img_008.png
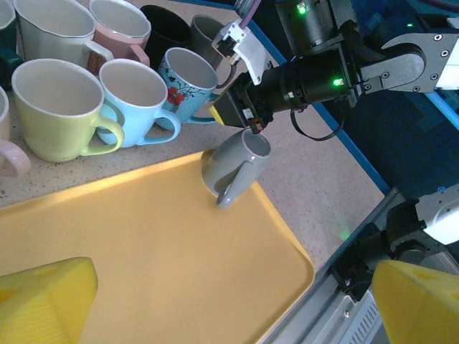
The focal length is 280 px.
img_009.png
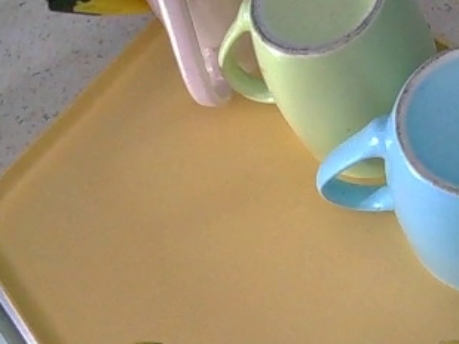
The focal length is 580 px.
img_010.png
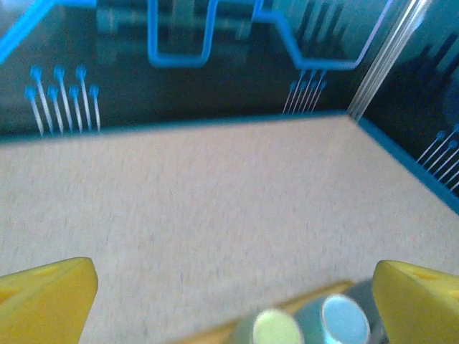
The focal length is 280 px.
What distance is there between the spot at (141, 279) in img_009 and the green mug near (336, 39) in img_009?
approximately 18 centimeters

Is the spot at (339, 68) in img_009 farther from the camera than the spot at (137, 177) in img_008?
no

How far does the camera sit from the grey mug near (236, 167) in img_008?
approximately 39 centimeters

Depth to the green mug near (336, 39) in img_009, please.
approximately 22 centimeters

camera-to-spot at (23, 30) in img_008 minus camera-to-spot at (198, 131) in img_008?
approximately -19 centimeters

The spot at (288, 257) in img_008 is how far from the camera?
approximately 44 centimeters

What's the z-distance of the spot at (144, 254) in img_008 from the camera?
approximately 34 centimeters

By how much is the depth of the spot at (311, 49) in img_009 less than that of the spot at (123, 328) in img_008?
7 centimeters

